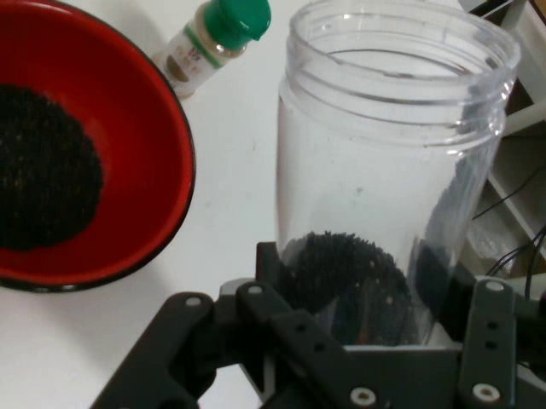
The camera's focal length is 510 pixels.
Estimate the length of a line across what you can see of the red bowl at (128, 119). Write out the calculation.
True span ~ 15.0 cm
Edge pixels: (97, 19), (97, 285)
Apparent span = 285 - 19 = 266 px
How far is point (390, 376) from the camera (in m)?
0.11
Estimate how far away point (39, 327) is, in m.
0.29
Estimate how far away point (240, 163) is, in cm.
42.2
